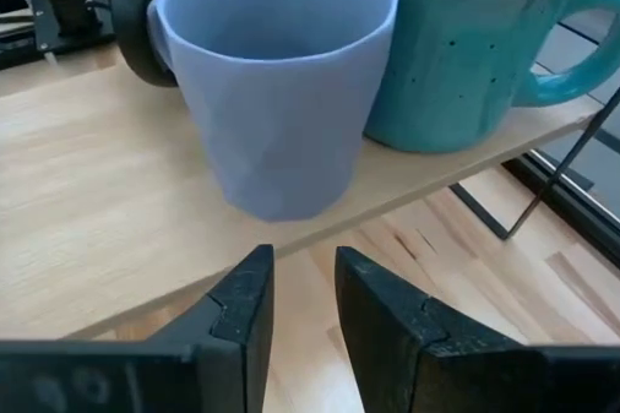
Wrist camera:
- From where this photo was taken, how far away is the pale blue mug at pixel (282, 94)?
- 138 millimeters
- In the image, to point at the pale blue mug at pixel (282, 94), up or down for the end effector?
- up
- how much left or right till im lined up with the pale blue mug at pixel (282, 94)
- left by 4 millimeters
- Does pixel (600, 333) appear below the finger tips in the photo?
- yes
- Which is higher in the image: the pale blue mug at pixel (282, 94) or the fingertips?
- the pale blue mug at pixel (282, 94)
